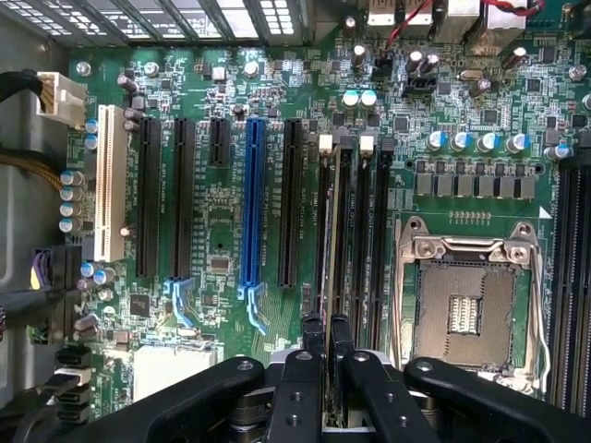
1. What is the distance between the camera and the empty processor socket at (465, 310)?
19.2 cm
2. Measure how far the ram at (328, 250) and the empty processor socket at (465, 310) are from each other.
8.0 cm
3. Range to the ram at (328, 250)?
19.6 cm
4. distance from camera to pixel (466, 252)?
19.1 cm
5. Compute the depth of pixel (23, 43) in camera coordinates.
19.1 cm
